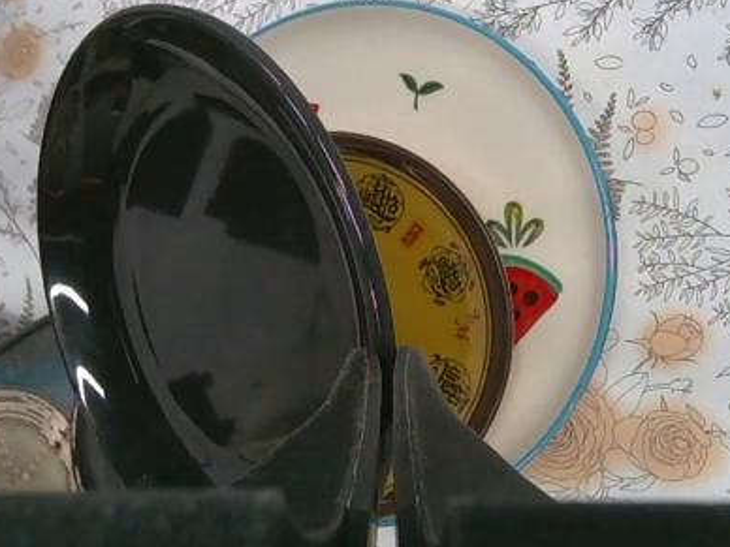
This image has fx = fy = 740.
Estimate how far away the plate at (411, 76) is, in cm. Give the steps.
Physical size ≈ 16.6 cm
Opposite edges: (371, 1), (590, 378)
Apparent size = √((590 − 371)² + (378 − 1)²) = 436 px
Distance = focal length × physical size / apparent size = 740 × 16.6 / 436 = 28.2 cm
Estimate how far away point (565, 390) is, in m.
0.260
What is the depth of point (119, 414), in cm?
22.8
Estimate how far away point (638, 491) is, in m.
0.278
